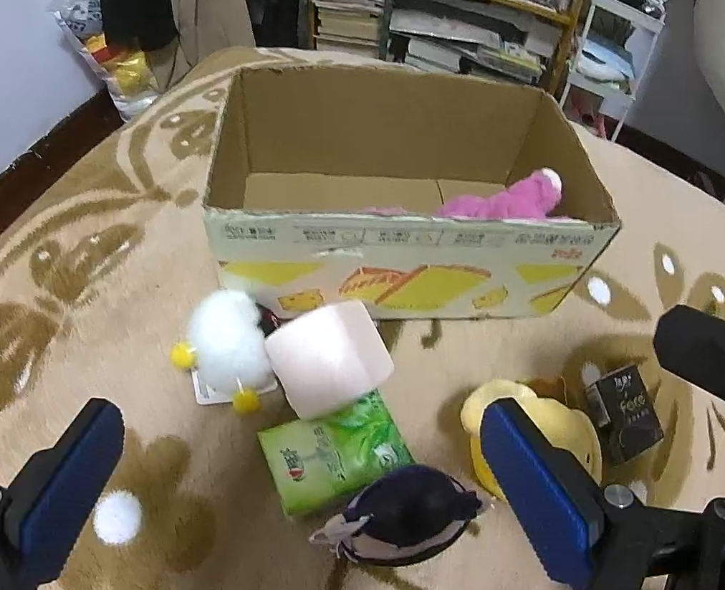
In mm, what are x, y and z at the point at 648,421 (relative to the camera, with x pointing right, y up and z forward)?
(212, -93, 264)

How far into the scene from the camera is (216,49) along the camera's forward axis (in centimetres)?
100.5

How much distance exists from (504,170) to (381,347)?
21.9 centimetres

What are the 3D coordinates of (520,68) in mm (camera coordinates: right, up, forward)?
(444, 594, 1024)

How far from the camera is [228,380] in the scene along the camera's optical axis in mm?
239

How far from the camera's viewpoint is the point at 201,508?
22.0 centimetres

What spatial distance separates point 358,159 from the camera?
0.360m

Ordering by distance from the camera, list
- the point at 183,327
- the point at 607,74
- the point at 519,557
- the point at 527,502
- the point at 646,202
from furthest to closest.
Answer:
1. the point at 607,74
2. the point at 646,202
3. the point at 183,327
4. the point at 519,557
5. the point at 527,502

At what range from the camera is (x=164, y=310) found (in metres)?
0.288

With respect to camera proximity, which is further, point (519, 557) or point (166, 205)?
point (166, 205)

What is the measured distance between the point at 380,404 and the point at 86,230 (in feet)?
0.967

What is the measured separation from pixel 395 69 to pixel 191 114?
0.269 metres

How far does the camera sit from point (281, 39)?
1096 millimetres

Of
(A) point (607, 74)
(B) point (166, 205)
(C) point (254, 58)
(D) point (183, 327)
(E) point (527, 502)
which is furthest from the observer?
(A) point (607, 74)

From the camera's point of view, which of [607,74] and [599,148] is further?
[607,74]

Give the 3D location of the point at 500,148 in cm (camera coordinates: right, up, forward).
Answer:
(12.3, 12.5, 35.7)

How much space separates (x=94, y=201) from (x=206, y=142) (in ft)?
0.425

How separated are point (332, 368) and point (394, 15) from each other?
1.087 meters

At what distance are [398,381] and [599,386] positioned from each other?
148 mm

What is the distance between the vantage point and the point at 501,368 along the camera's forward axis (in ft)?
0.986

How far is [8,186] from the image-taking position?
872 mm

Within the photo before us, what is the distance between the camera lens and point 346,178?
1.231 feet
